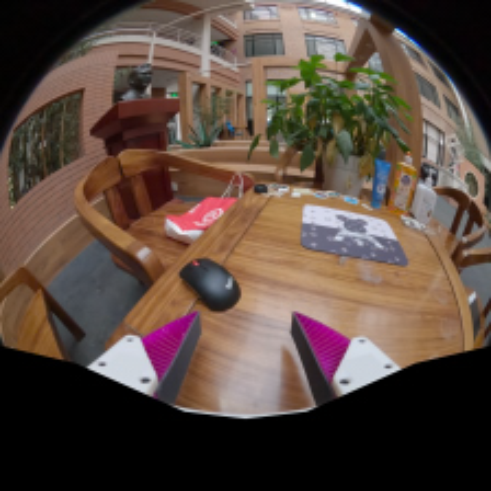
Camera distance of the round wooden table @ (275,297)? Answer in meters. It's about 0.260 meters away.
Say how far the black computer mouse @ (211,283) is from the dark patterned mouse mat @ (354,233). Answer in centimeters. It's about 32.9 centimeters.
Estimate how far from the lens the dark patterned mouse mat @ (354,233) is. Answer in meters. Around 0.384 meters.
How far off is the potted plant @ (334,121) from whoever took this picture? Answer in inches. That's 28.6 inches.
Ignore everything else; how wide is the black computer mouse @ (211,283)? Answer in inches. About 2.0 inches across.
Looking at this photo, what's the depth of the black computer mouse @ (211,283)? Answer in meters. 0.249 meters.
